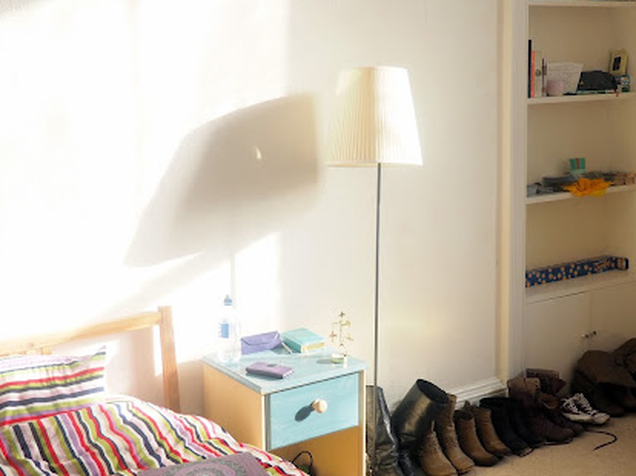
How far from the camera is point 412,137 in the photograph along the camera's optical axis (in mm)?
3210

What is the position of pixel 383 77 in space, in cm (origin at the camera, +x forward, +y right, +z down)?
(316, 21, -52)

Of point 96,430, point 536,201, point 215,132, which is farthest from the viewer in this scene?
point 536,201

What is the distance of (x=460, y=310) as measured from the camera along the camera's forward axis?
3.94 meters

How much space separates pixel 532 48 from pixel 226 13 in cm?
164

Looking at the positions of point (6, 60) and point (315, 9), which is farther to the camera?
point (315, 9)

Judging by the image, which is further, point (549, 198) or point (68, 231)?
point (549, 198)

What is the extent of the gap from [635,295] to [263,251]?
2072mm

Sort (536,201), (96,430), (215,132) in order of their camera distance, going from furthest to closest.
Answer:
(536,201) → (215,132) → (96,430)

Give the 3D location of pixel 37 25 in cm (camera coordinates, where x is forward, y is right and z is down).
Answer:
(286, -82, -62)

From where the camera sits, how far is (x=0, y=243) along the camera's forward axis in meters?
2.87

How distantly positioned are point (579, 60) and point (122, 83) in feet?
7.78

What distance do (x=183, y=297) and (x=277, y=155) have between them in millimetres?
585

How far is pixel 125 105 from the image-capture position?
3.05 m

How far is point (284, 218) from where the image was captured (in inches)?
135

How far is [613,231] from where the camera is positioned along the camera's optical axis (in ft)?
15.5

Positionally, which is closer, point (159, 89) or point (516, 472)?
point (159, 89)

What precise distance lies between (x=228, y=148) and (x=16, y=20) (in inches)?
31.1

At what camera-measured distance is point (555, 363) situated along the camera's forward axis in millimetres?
4316

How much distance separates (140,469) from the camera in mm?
2576

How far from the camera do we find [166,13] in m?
3.08

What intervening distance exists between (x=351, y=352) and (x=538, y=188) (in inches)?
50.8

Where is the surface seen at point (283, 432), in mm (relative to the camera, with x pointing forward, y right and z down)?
(3003, -106, 599)
